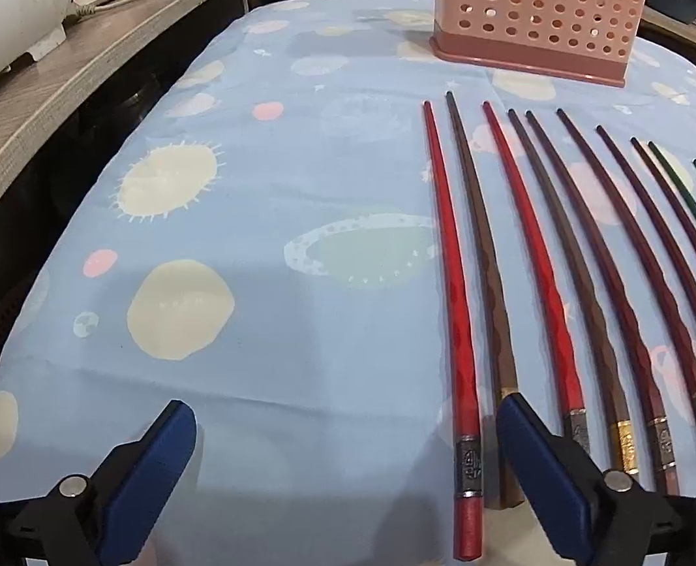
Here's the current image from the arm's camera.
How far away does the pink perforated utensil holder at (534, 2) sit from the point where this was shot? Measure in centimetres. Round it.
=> 23cm.
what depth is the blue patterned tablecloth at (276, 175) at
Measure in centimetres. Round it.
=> 20cm.
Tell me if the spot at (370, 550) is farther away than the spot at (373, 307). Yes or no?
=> No.
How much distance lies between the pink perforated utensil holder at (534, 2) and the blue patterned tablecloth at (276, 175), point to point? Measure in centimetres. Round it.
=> 25cm.
